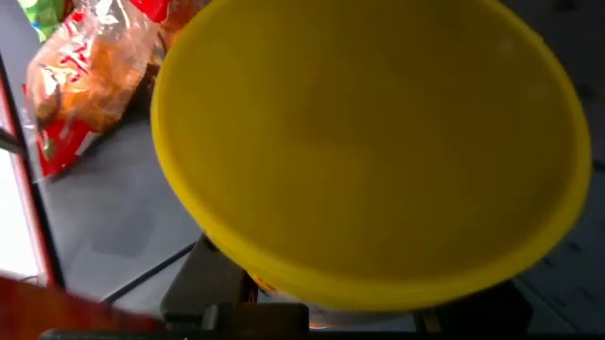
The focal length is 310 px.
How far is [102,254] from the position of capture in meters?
0.281

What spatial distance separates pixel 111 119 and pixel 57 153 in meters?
0.062

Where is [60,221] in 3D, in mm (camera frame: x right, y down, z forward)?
(-232, 47, 300)

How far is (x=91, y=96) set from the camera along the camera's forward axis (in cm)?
31.8

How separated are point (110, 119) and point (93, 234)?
130 mm

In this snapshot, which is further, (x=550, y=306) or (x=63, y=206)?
(x=63, y=206)

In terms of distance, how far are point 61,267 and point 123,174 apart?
0.102 m

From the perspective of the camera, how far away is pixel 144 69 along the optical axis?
0.315m

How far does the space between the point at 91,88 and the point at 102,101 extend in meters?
0.017

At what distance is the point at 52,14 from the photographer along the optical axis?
470 millimetres

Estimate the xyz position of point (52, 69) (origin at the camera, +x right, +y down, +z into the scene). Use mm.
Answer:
(-244, -102, 305)

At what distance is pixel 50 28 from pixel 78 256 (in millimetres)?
399

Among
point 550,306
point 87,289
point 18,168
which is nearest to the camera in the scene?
point 550,306

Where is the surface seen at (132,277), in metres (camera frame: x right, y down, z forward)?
(-0.145, 0.091, 0.269)

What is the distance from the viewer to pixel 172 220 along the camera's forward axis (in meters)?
0.299

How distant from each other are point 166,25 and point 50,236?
0.743 feet

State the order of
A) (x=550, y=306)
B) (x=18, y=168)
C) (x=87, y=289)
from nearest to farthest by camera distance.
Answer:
(x=550, y=306), (x=87, y=289), (x=18, y=168)

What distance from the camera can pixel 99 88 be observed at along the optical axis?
12.38 inches

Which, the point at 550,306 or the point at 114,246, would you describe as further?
the point at 114,246

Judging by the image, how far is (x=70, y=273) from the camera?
27.2 centimetres

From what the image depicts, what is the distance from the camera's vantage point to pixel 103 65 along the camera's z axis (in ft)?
0.992

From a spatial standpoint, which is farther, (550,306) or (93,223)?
(93,223)

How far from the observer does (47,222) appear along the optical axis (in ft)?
0.985
